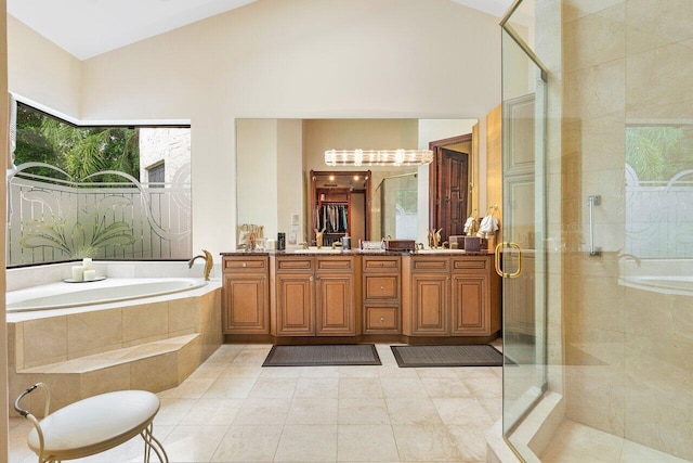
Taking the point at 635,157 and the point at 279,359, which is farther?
the point at 279,359

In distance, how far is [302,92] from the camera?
12.4ft

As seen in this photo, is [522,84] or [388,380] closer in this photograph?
[522,84]

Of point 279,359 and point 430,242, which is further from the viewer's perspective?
point 430,242

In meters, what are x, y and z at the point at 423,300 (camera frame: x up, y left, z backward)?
(-0.71, -0.79, -3.36)

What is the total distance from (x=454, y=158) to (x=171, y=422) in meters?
3.61

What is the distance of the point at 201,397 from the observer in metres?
2.34

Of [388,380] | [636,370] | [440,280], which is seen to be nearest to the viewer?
[636,370]

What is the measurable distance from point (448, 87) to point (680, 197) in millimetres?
2720

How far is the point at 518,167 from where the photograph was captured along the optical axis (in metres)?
2.32

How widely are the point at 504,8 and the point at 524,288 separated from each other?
3179 millimetres

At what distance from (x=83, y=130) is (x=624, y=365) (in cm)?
538

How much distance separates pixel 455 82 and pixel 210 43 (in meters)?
2.85

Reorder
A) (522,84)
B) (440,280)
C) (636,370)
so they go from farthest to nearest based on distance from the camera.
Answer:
(440,280)
(522,84)
(636,370)

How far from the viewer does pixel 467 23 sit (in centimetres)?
379

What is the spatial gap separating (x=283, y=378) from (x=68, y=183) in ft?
10.9

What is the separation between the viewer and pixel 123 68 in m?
3.72

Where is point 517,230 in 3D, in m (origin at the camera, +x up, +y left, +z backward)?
(0.01, -1.15, -2.20)

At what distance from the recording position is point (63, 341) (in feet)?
7.44

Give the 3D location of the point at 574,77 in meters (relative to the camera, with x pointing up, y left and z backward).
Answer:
(0.96, -1.42, -2.04)

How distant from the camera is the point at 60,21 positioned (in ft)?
10.3

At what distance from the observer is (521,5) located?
2113 mm

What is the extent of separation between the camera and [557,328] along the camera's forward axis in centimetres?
212
